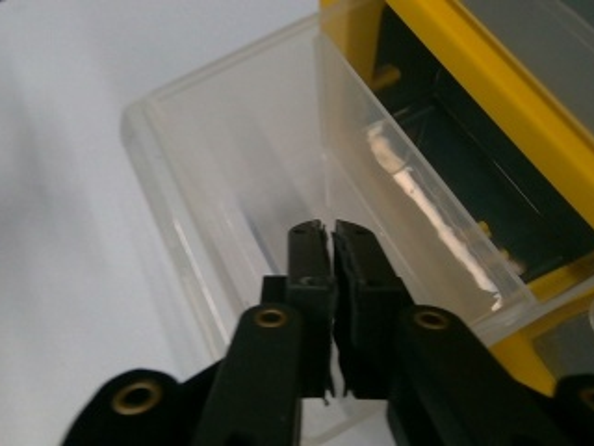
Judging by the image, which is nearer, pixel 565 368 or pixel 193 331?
pixel 565 368

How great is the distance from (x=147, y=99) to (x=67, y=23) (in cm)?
24.4

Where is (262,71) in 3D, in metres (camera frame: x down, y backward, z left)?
(-0.056, -0.150, 0.013)

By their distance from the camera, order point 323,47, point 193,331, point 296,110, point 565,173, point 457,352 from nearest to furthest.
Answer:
point 457,352
point 565,173
point 323,47
point 296,110
point 193,331

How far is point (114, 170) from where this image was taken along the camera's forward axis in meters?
0.25

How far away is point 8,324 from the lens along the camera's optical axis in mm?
214

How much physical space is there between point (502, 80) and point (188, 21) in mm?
259

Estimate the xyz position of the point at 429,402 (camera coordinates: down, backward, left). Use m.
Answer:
(0.025, -0.056, -0.018)

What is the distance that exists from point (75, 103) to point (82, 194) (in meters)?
0.07

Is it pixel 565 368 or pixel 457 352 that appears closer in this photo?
pixel 457 352

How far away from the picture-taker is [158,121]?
13.3cm

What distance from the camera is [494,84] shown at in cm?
11.0

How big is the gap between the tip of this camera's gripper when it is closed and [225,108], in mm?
75

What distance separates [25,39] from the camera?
0.998 ft

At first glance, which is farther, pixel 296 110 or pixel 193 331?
pixel 193 331

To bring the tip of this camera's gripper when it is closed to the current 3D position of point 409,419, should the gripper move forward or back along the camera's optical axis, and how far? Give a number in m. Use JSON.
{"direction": "back", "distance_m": 0.048}

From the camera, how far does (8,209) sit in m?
0.24

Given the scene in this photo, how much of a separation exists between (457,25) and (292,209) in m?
0.13

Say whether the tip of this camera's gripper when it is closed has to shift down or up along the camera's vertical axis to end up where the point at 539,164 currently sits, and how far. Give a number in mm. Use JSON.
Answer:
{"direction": "up", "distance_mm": 22}

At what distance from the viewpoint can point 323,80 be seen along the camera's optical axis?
163 millimetres

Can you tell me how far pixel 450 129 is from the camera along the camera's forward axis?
0.22 meters

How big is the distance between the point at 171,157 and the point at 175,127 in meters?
0.03

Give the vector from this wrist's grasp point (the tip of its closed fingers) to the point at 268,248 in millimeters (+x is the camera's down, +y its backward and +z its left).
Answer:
(7, -109, 22)

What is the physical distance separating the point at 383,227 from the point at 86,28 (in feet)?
0.90

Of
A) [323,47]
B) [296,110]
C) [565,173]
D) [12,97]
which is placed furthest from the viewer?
[12,97]

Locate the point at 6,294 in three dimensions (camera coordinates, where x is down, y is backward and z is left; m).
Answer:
(0.040, -0.221, 0.163)

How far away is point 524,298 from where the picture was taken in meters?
0.10
